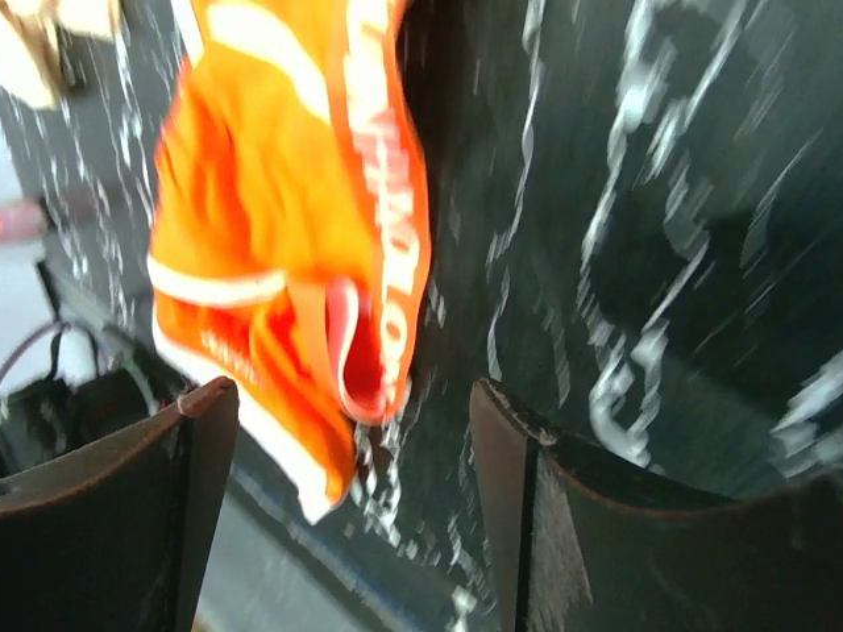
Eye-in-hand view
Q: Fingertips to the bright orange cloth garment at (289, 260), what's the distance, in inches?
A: 4.6 in.
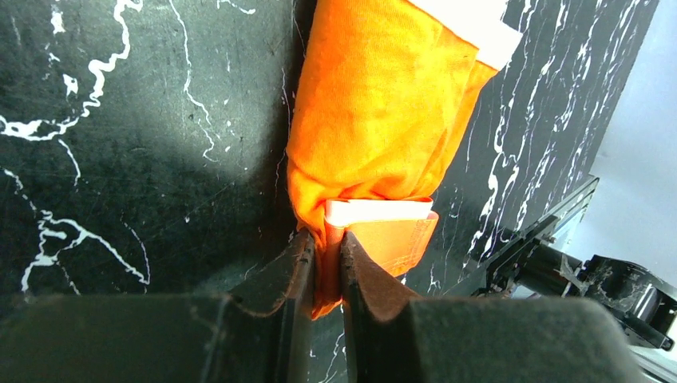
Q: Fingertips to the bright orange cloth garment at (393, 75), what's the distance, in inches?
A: 2.8 in.
